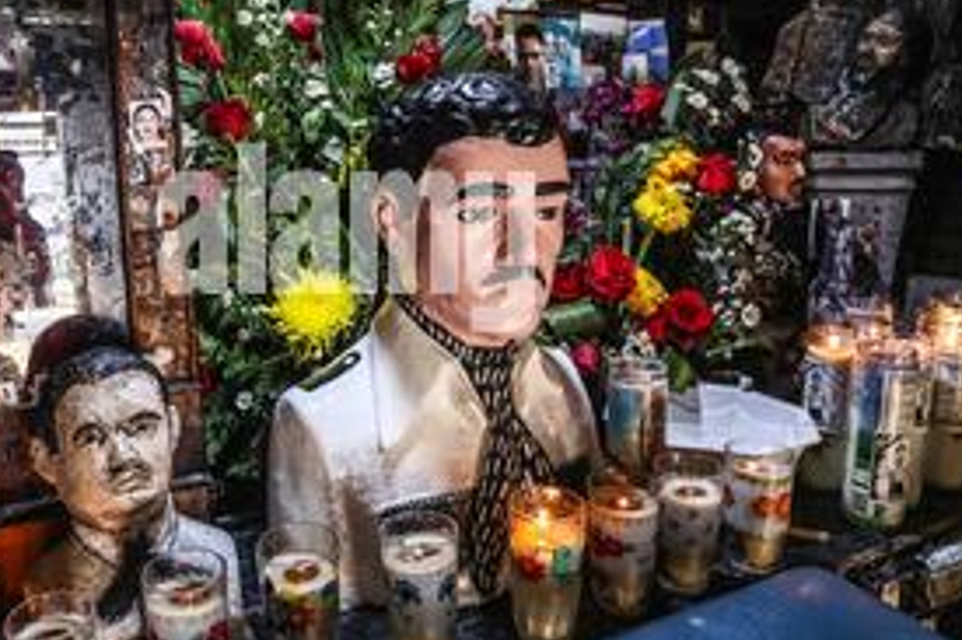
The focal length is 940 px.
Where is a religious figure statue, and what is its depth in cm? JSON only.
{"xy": [446, 340], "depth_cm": 78.8}
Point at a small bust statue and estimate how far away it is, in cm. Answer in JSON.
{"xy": [110, 477], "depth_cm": 69.6}
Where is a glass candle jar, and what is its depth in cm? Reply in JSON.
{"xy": [190, 638], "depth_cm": 63.3}
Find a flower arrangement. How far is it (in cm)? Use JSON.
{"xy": [299, 75], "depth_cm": 110.1}
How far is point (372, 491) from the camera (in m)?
0.77
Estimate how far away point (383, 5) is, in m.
1.20
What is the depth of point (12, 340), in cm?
76.1
